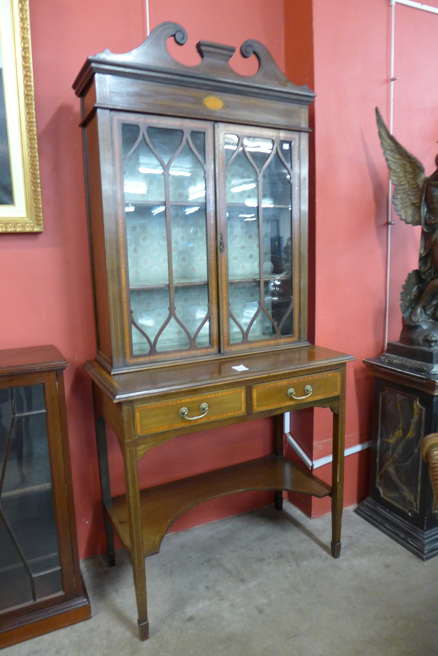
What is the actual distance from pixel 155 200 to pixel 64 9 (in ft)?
2.77

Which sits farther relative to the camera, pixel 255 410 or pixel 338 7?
pixel 338 7

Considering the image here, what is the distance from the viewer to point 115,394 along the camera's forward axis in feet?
4.60

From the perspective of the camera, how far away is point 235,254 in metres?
1.85

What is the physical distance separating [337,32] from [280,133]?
0.69 meters

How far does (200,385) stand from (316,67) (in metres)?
1.58

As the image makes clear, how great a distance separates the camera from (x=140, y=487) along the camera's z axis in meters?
2.07

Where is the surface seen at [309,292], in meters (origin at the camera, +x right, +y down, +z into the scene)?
(0.45, -0.18, 2.18)

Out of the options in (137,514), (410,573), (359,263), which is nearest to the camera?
(137,514)

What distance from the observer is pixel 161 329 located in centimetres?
171

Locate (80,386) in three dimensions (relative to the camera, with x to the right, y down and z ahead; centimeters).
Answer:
(-61, 26, 190)

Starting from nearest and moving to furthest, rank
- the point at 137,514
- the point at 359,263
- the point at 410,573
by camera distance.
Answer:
the point at 137,514 → the point at 410,573 → the point at 359,263

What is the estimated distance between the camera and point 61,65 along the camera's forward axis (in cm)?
171

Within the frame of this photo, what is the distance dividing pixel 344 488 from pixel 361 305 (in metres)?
1.00

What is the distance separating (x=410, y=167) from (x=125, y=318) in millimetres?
1501

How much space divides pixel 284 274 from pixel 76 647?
5.38 feet

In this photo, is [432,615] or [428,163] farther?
[428,163]

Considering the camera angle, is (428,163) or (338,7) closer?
(338,7)

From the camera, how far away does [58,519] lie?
160 cm

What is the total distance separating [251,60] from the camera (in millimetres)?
2143

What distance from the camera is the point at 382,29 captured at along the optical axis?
2.16 meters

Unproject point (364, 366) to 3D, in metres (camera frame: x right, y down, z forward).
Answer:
(0.78, 0.21, 2.34)

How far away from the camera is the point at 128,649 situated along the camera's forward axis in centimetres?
155
